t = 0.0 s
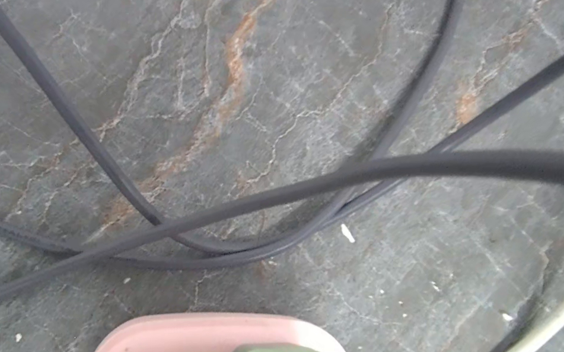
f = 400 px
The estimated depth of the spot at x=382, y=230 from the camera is 19.2cm.
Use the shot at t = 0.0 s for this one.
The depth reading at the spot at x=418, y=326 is 18.7cm.
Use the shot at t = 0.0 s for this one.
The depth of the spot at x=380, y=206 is 19.5cm.
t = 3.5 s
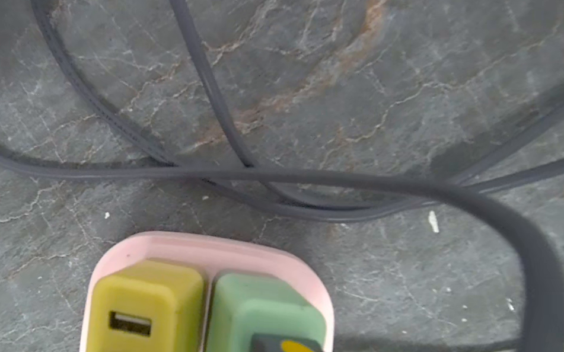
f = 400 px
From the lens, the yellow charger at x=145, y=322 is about 10.0cm away.
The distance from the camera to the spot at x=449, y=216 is 18.9cm.
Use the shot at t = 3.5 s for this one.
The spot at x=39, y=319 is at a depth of 16.4cm.
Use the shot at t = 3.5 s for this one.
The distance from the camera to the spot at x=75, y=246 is 16.9cm.
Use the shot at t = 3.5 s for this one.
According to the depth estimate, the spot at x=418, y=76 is 19.2cm from the camera.
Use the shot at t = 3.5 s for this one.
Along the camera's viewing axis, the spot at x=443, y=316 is 18.7cm out.
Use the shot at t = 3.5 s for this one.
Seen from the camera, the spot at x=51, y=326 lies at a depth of 16.5cm.
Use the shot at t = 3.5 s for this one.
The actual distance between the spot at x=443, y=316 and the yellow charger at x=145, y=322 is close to 13.7cm.
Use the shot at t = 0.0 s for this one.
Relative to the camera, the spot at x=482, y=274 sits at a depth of 20.3cm.
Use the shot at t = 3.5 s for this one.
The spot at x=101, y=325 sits 9.8cm from the camera.
